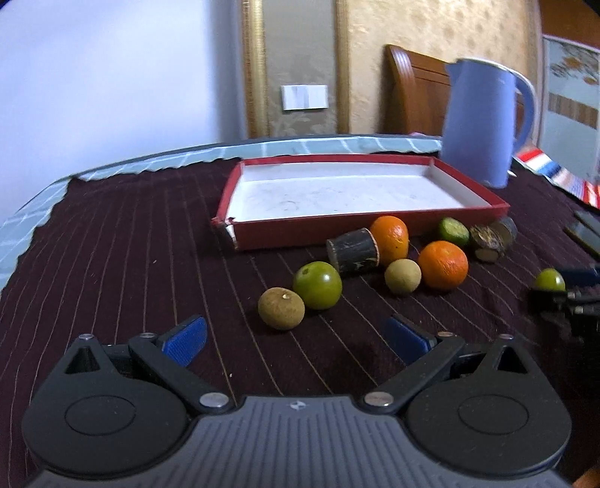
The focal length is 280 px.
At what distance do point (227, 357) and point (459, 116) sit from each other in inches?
19.88

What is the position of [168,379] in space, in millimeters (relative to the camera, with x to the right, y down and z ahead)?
(-35, 36, 67)

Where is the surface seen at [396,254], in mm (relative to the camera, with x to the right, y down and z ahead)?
(79, 4, 215)

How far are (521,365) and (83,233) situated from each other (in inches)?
17.36

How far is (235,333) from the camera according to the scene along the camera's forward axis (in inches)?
7.10

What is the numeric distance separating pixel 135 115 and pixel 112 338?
87.3 cm

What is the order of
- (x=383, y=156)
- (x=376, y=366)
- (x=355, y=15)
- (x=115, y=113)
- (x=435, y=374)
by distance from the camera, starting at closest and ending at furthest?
(x=435, y=374)
(x=376, y=366)
(x=383, y=156)
(x=115, y=113)
(x=355, y=15)

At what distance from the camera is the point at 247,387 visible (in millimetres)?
145

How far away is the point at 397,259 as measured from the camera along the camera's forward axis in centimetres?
21.6

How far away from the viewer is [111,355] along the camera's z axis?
0.254 ft

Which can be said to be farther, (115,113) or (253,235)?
(115,113)

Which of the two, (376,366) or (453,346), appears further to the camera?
(376,366)

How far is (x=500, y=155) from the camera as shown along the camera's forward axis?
1.261ft

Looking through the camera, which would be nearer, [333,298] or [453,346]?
[453,346]

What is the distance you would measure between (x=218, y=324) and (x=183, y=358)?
8.1cm

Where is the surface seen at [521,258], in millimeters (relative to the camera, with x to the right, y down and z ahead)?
(243, 9, 235)

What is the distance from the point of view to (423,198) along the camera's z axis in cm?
34.7

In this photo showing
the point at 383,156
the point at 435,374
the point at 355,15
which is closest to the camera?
the point at 435,374

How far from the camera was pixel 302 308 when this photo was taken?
0.584ft

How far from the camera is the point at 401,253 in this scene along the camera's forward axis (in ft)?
0.708

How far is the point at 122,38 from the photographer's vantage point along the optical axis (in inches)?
23.04

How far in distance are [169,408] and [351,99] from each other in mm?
1187

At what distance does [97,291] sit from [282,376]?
0.618 feet
